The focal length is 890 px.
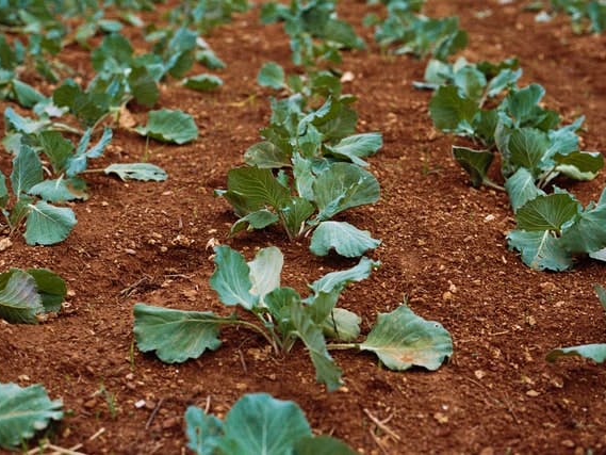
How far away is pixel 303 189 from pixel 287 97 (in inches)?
70.3

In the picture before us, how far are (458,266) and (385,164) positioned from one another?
0.97m

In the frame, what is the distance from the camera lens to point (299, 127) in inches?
150

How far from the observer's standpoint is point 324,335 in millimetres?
2744

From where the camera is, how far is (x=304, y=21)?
241 inches

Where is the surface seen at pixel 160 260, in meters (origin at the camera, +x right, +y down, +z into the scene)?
(-0.53, 0.12, 3.32)

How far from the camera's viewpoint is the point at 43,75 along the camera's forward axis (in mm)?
5298

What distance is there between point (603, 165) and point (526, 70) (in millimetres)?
1987

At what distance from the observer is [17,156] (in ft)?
11.5

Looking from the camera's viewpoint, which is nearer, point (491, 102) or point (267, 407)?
point (267, 407)

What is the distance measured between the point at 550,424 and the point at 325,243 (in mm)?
1034

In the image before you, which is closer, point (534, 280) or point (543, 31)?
point (534, 280)

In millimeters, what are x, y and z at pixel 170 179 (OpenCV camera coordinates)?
(-586, -213, 3953)

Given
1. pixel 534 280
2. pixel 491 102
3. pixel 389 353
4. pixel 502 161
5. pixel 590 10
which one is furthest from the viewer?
pixel 590 10

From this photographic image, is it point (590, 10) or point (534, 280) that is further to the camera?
point (590, 10)

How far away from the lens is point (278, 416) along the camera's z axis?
7.07ft

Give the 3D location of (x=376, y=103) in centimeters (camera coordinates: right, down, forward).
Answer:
(41, -68, 492)

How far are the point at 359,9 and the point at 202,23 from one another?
63.7 inches

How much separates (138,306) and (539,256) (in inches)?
58.2

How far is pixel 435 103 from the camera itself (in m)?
4.12

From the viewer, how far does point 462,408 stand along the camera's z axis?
8.30 ft

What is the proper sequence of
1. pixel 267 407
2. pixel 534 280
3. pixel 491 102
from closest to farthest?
1. pixel 267 407
2. pixel 534 280
3. pixel 491 102

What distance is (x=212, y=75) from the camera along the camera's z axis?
216 inches
